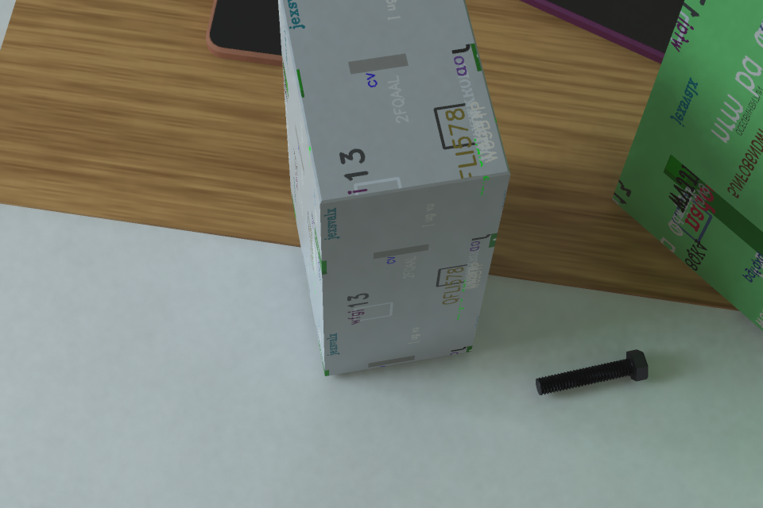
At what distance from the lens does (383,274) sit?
542mm

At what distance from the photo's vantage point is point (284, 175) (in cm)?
67.1

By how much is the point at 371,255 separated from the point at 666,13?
0.26m

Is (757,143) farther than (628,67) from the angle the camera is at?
No

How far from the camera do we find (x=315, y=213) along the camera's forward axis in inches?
20.04

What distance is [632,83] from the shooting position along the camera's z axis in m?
0.70

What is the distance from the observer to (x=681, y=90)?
0.57 m

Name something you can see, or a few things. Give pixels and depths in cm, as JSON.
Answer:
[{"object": "box", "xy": [391, 175], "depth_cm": 48.5}]

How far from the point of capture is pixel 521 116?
27.10 inches

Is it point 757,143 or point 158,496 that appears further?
point 158,496

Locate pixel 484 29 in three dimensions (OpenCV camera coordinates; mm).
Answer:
(51, -111, 709)

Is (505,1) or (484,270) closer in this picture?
(484,270)

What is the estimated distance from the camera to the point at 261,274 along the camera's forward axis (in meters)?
0.65

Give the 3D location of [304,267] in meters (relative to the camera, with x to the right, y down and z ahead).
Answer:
(-0.035, 0.006, 0.649)

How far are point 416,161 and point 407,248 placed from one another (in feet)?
0.16

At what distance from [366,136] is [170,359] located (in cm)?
18.8

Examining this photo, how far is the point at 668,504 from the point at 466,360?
0.11 meters

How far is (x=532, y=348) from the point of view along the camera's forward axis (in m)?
0.64
